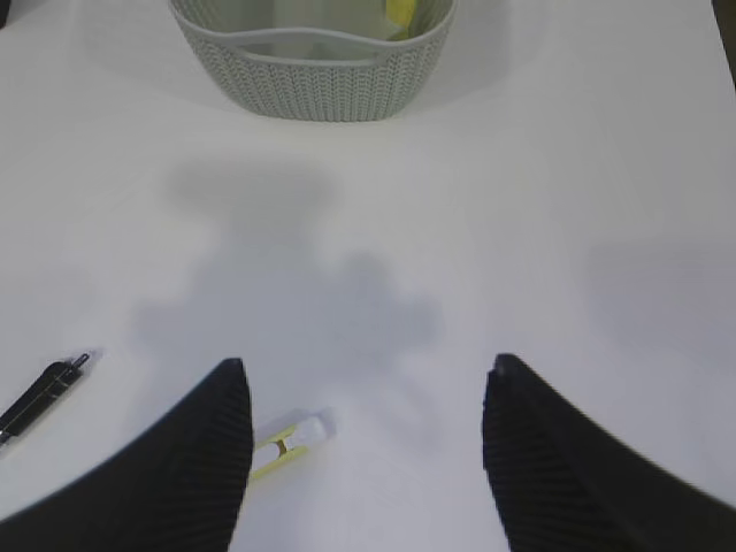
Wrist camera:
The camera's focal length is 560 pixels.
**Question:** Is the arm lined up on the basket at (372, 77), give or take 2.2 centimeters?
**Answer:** No

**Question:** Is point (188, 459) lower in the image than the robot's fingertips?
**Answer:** Yes

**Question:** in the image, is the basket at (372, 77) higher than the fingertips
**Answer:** Yes

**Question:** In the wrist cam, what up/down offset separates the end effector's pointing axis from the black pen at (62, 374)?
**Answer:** Down by 10.8 centimeters

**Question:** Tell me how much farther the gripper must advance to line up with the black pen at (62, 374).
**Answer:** 15.0 centimeters

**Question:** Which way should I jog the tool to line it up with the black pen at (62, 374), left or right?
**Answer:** Left

